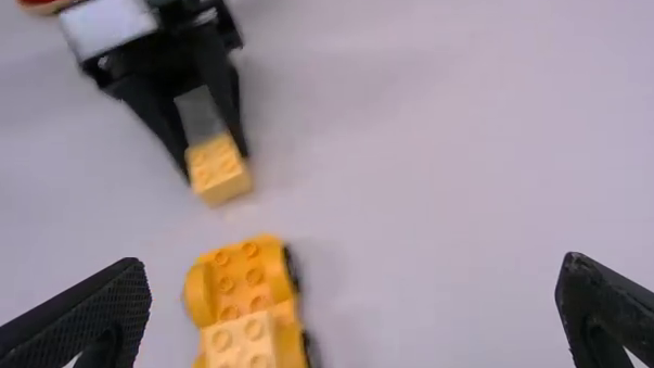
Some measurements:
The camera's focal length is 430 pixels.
Give the distance from the end effector fingertips to the pale yellow studded block at 218,169. [inches] -> 7.7
